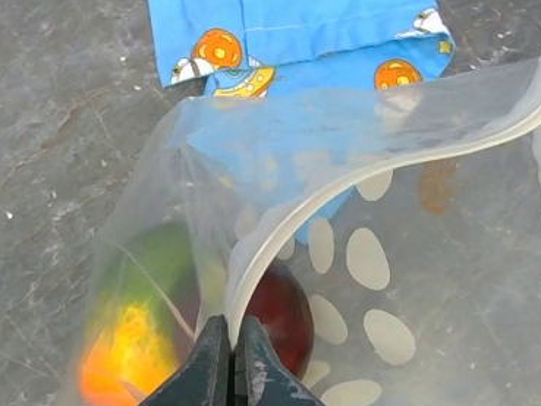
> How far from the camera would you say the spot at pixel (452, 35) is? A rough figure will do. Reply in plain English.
16 inches.
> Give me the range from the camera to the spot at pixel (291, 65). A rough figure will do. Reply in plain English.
It's roughly 16 inches from the lens.
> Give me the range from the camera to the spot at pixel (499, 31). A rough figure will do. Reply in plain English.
Estimated at 17 inches.
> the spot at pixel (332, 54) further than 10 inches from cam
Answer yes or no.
yes
